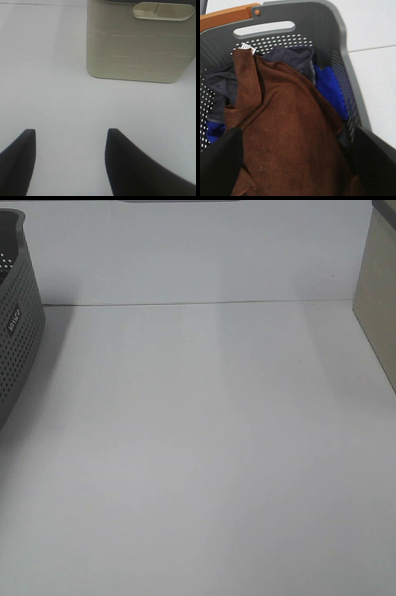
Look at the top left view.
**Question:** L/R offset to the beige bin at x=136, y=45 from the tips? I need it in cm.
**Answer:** Right 11.8cm

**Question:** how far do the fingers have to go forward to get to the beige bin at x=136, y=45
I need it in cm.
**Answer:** 25.5cm

